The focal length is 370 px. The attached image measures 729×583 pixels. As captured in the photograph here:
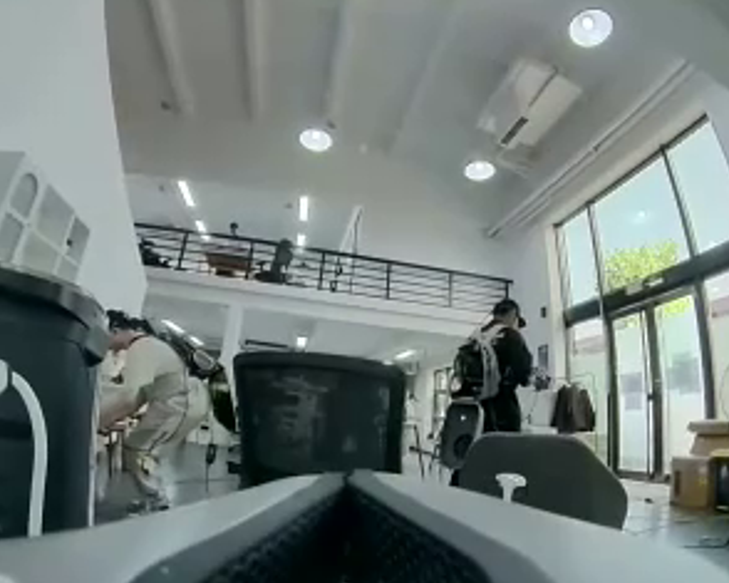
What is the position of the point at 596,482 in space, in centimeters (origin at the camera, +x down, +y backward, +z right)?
(42.7, -71.1, 51.8)

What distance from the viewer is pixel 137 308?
3756 millimetres

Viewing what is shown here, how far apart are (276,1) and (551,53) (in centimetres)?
345.1

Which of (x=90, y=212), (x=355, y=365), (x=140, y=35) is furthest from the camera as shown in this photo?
(x=140, y=35)

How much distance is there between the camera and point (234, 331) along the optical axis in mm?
5609

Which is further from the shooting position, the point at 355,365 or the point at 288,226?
the point at 288,226

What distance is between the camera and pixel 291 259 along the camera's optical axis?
6.203m

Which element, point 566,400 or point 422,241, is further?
point 422,241

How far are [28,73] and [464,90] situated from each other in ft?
15.611

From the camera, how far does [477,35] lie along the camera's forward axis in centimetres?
386.3

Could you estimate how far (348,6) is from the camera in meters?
3.725

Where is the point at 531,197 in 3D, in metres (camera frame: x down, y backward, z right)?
(-1.510, -5.656, 2.704)

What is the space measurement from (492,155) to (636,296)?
2.992m

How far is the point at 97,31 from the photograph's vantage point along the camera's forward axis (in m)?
1.982

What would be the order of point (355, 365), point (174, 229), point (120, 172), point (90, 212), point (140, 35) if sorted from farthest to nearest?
point (174, 229) → point (140, 35) → point (120, 172) → point (90, 212) → point (355, 365)

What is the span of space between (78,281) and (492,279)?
239.92 inches

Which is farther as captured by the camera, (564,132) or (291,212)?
(291,212)

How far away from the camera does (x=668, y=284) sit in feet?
13.094

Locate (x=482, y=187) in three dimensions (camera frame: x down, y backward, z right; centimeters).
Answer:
(-183.7, -633.1, 209.1)

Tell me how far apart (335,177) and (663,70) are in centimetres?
489.6

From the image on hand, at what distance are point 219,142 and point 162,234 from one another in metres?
1.832

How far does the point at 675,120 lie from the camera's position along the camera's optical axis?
3546 millimetres

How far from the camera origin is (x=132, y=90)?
488.2cm
